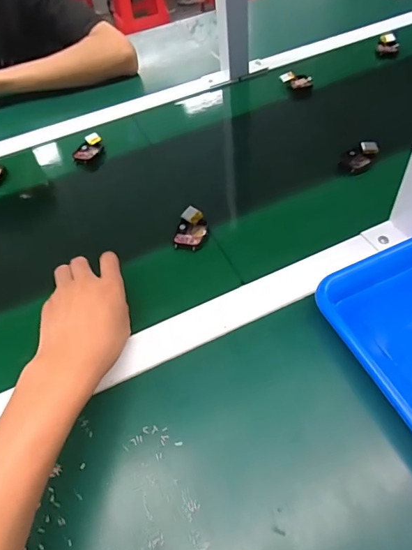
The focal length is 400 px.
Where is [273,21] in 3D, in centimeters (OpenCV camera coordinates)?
(18.7, -70.2, 108.5)

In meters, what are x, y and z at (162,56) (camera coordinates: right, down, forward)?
(-0.089, -0.441, 0.796)

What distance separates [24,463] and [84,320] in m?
0.110

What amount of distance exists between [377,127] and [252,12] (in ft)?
2.411

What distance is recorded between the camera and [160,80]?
2.514 feet

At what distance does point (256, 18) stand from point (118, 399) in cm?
113.1

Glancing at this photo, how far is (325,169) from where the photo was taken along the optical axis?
642mm

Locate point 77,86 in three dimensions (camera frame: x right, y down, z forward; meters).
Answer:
(-0.245, -0.361, 0.756)

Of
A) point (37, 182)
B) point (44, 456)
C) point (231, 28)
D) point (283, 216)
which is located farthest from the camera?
point (37, 182)

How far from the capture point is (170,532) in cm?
29.6

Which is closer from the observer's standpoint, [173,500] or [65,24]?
[173,500]

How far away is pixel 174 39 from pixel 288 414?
81.1 cm

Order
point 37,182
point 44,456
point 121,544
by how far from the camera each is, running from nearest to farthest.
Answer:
point 44,456, point 121,544, point 37,182

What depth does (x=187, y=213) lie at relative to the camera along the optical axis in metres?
0.484

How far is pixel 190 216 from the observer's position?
48.0 centimetres

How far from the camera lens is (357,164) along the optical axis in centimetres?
52.2

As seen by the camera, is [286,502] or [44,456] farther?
[286,502]

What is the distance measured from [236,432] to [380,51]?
733mm

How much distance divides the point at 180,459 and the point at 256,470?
60mm

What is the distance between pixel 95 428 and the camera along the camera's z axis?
0.346 meters

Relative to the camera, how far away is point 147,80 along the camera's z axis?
2.521ft

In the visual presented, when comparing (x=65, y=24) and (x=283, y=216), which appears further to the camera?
(x=65, y=24)

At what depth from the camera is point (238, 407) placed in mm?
345
